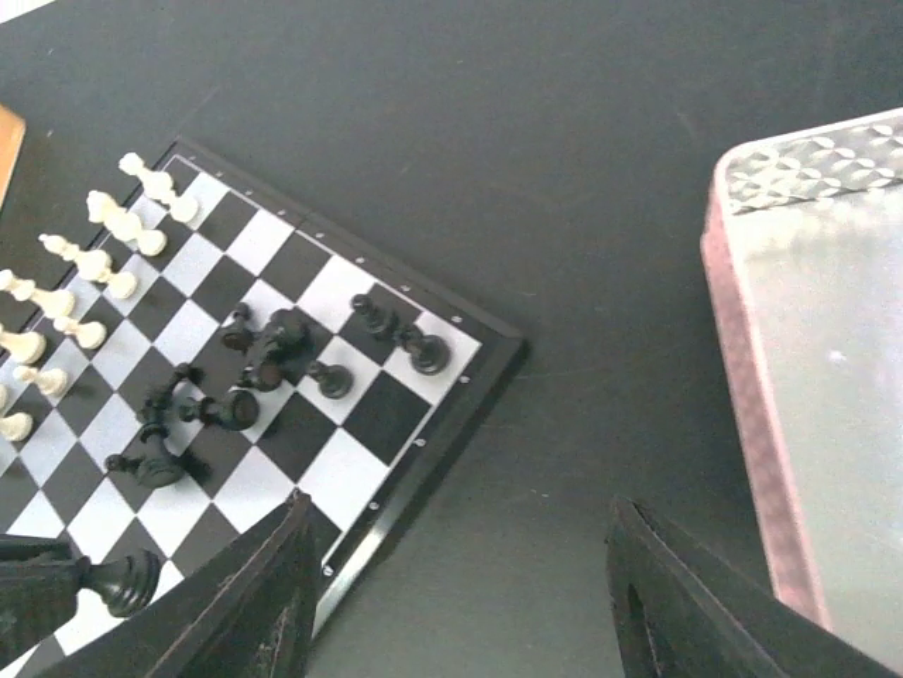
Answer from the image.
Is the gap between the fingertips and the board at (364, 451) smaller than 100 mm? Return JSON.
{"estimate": false}
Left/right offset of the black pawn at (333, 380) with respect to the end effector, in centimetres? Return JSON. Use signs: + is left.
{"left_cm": 5.4}
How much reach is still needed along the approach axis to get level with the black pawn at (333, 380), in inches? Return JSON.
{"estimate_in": 5.4}
